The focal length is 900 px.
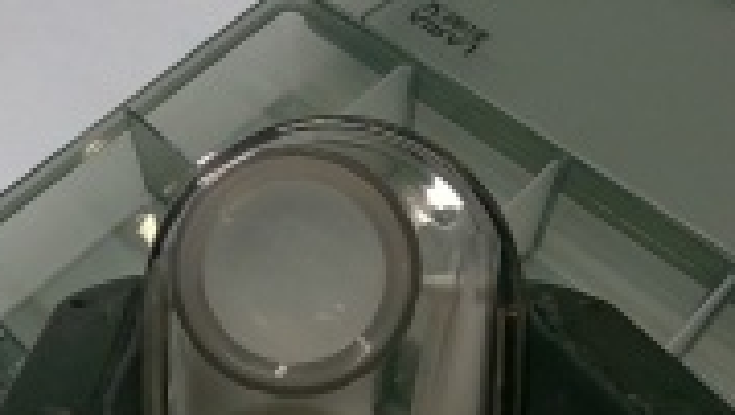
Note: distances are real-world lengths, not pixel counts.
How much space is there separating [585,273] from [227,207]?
0.175 m

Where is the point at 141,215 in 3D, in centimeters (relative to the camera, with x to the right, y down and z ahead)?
(-6.9, 0.3, 26.5)

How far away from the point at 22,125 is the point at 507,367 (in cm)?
24.0

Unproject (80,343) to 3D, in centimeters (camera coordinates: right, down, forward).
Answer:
(-2.7, 1.3, 8.2)

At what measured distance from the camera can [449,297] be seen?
0.089 m

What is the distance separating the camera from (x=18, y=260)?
0.234 metres

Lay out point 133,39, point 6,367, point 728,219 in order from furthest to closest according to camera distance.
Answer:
point 133,39 > point 728,219 > point 6,367

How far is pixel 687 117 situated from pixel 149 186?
0.161m

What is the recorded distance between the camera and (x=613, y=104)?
283 millimetres

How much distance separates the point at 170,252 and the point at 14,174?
21.3 centimetres

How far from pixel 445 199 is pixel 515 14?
0.726 feet

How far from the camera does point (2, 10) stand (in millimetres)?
320

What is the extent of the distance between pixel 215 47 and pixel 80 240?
0.221 ft

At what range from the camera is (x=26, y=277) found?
24.0 centimetres

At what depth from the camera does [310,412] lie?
3.32 inches

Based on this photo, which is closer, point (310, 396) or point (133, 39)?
point (310, 396)

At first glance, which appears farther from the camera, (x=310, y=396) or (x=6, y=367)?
(x=6, y=367)

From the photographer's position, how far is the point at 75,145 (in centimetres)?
22.9

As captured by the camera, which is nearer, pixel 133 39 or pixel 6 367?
pixel 6 367

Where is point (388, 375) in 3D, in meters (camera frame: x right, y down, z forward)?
(0.002, 0.016, 0.086)

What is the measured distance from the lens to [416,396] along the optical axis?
87 millimetres

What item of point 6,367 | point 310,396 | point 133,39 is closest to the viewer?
point 310,396

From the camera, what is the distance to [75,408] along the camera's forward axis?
0.231ft
